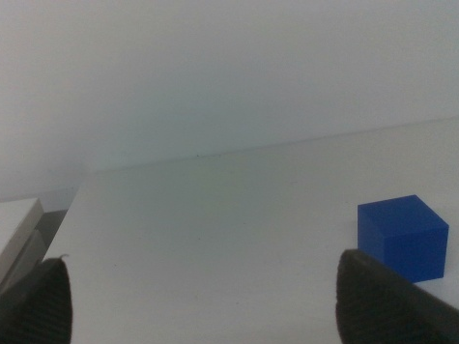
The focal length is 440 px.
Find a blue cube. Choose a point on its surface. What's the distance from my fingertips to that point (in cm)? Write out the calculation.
Where the fingertips would meet: pixel (207, 281), depth ~ 11.9 cm
Blue cube: pixel (403, 230), depth ~ 33.6 cm
Ahead = object depth - fingertip depth = 33.6 - 11.9 = 21.7 cm
Right of the fingertips ~ 15.6 cm
Down from the fingertips ~ 1.3 cm
Total distance = sqrt(ahead**2 + right**2 + down**2) = sqrt(21.7**2 + 15.6**2 + 1.3**2) = 26.8 cm
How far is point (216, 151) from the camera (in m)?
0.643
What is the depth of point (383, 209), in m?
0.365
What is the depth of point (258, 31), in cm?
56.6
